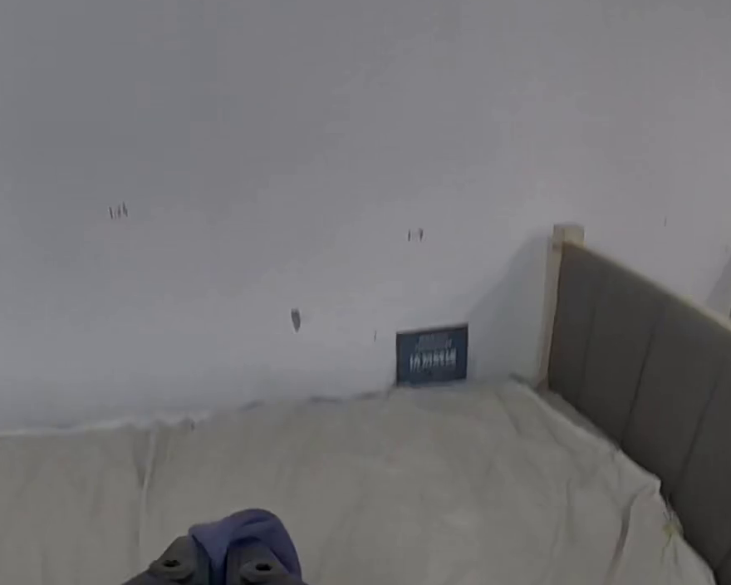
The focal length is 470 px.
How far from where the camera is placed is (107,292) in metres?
0.903

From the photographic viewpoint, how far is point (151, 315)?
94.1 cm

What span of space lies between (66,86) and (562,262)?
109.5cm

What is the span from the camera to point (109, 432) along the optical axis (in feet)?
2.818

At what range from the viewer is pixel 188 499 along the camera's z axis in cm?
69.1

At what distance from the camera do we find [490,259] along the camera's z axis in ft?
3.503

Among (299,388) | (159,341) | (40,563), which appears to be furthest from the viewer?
(299,388)

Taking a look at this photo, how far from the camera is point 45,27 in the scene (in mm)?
710

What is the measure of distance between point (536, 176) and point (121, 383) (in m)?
1.059

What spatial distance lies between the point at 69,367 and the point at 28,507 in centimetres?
38.8

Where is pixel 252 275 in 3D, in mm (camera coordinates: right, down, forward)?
(-232, -37, 966)

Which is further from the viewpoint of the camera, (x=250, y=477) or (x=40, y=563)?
(x=250, y=477)

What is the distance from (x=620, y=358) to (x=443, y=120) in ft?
1.858

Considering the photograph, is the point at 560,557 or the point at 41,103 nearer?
the point at 560,557

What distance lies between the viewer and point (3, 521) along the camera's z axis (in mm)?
577

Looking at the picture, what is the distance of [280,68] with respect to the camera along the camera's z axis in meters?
0.856

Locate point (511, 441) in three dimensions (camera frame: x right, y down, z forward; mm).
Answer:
(283, 265, 845)

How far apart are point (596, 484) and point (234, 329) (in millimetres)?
771

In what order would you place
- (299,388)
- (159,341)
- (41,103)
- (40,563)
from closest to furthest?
(40,563), (41,103), (159,341), (299,388)

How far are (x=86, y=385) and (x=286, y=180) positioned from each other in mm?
660

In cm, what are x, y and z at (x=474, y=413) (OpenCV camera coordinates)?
(23.0, 23.6, 94.1)

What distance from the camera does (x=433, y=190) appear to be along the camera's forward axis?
3.264 feet

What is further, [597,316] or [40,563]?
[597,316]
